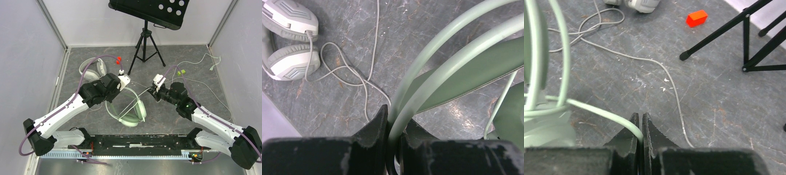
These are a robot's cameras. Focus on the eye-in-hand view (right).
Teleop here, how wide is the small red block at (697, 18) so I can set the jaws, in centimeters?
3.8 cm
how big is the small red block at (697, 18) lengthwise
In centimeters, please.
6.1 cm
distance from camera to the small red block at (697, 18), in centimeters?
45.5 cm
